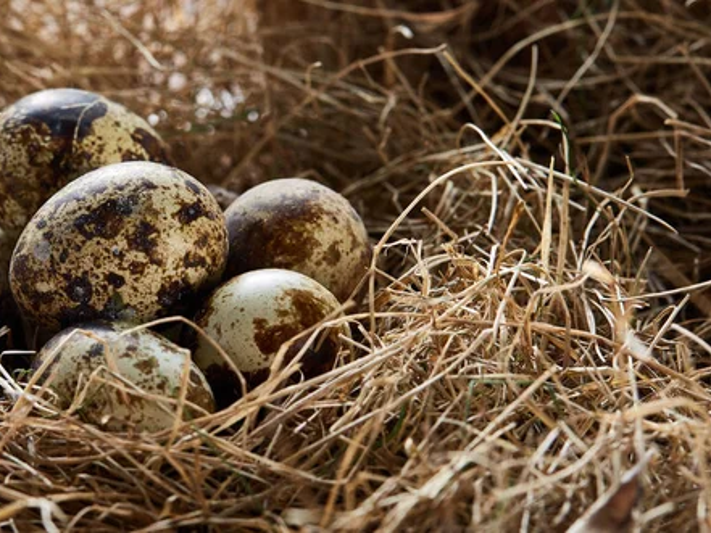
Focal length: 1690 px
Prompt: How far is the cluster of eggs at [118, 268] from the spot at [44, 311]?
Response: 0.013 m

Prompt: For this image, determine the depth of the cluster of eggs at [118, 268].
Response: 0.240 m

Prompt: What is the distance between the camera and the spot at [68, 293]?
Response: 0.241 m

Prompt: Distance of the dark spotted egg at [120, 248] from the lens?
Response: 0.240 m

